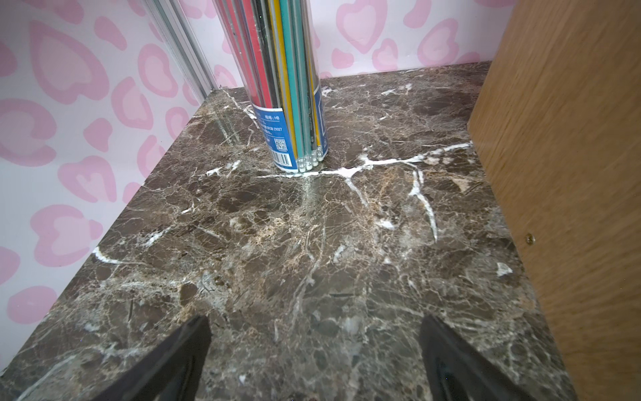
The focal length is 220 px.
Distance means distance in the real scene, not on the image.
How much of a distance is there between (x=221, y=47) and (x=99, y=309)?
1.256 feet

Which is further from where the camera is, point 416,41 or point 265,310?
point 416,41

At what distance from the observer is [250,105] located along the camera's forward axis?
13.70 inches

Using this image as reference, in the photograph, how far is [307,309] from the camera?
161 millimetres

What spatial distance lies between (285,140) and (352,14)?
0.24 m

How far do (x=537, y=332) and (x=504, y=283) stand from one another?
0.03 m

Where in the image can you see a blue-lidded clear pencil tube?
[287,104]

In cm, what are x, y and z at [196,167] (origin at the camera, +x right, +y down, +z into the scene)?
(-14.7, -3.8, 28.1)

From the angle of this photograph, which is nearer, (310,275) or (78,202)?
(310,275)

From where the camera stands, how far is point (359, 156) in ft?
0.79

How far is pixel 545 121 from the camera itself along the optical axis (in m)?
0.14

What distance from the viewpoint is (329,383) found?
0.441ft

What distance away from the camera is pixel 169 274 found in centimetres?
19.8

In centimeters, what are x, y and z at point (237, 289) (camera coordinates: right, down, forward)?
(-6.1, 6.7, 17.9)

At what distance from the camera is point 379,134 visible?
0.842 ft

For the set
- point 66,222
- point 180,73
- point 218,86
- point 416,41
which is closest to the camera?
point 66,222

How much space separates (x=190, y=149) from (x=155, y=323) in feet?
0.69

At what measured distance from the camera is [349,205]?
0.21 meters
